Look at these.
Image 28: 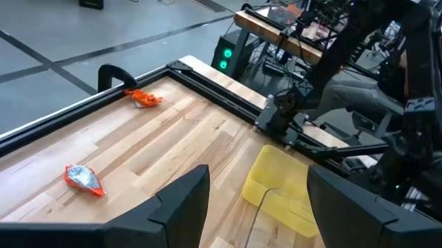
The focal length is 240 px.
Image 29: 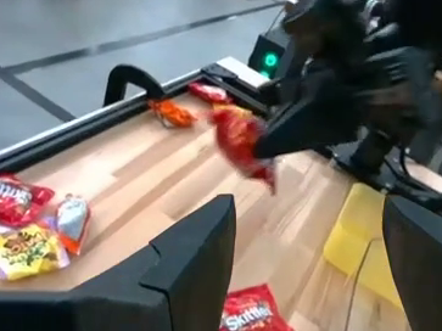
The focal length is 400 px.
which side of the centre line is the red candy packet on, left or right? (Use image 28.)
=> left
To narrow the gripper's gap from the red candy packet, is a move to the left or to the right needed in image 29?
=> left
